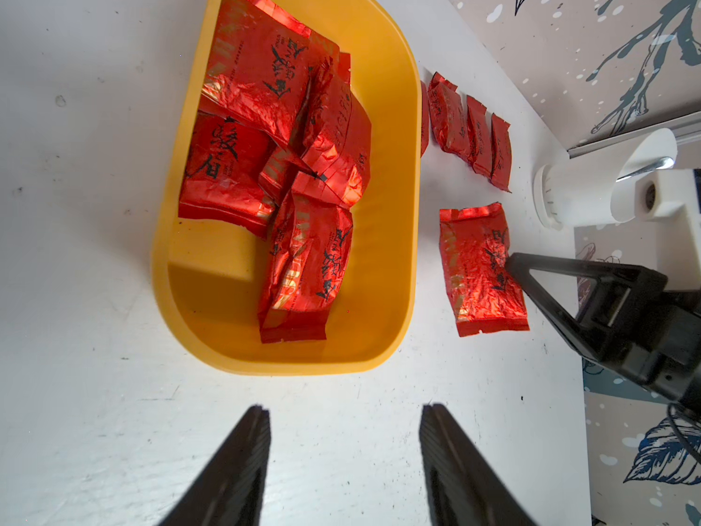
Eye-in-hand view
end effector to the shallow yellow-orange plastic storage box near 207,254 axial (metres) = 0.110
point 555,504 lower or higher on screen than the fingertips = lower
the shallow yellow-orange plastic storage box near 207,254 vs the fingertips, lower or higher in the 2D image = higher
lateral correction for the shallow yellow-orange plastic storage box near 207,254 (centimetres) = left 8.8
